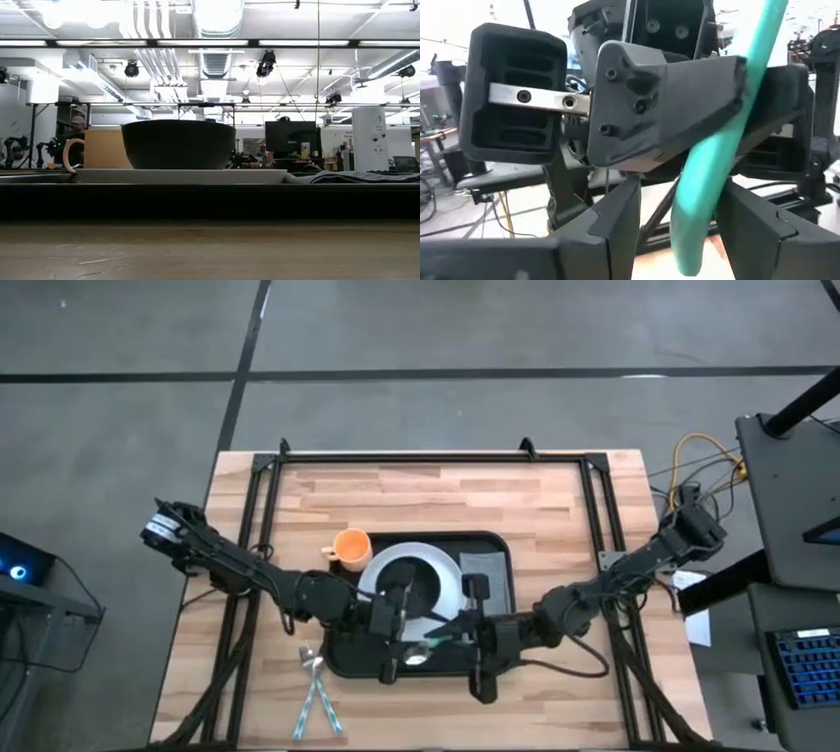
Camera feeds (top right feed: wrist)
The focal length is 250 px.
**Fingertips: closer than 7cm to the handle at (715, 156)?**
Yep.

